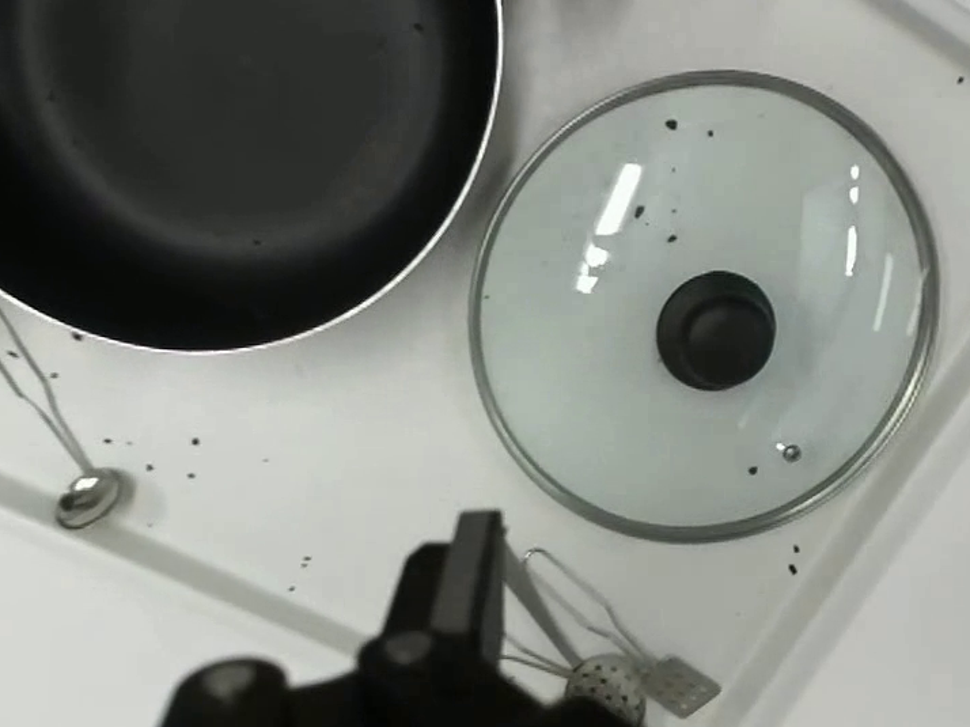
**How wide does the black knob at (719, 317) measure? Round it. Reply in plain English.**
Somewhere near 6 cm.

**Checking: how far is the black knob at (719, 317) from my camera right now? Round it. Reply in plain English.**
Somewhere near 48 cm.

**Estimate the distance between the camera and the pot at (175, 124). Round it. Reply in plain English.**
The pot at (175, 124) sits about 48 cm away.

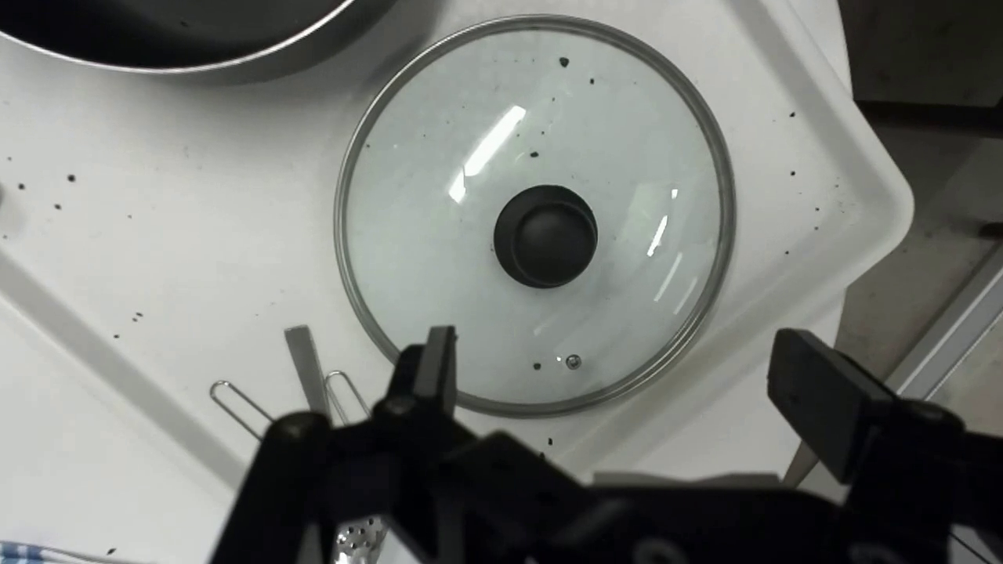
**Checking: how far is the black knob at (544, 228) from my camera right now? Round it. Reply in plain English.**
Somewhere near 31 cm.

